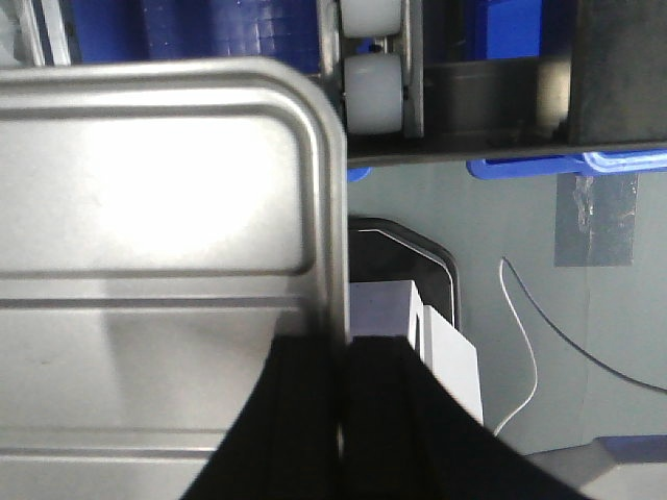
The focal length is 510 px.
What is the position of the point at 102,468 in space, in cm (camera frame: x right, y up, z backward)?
(-6.5, -6.7, -14.6)

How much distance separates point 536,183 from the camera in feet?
3.094

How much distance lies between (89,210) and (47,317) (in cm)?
3.4

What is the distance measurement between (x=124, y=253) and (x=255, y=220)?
3.3cm

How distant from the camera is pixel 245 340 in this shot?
12.6 centimetres

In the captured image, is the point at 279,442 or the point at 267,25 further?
the point at 267,25

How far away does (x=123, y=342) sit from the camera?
0.422ft

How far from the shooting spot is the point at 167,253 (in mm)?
122

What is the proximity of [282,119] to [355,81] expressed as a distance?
4.01 inches

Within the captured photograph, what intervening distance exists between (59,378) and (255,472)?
0.088m

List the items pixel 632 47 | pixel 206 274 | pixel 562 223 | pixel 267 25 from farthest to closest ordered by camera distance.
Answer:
1. pixel 562 223
2. pixel 267 25
3. pixel 632 47
4. pixel 206 274

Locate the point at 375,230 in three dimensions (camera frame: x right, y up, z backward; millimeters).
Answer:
(73, 1, -881)

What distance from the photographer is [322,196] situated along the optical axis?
0.386ft

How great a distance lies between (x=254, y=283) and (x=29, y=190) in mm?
58

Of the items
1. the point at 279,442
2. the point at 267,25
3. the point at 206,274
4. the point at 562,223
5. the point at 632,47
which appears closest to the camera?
the point at 279,442

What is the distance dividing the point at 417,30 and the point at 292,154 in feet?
0.383

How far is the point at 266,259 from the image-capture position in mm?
122

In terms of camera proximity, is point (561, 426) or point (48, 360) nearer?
point (48, 360)

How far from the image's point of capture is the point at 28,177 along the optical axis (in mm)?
122

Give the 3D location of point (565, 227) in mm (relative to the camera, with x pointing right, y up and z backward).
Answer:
(428, 7, -954)

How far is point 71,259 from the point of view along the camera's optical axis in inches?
4.99

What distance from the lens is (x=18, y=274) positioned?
0.131 meters

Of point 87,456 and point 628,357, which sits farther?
point 628,357
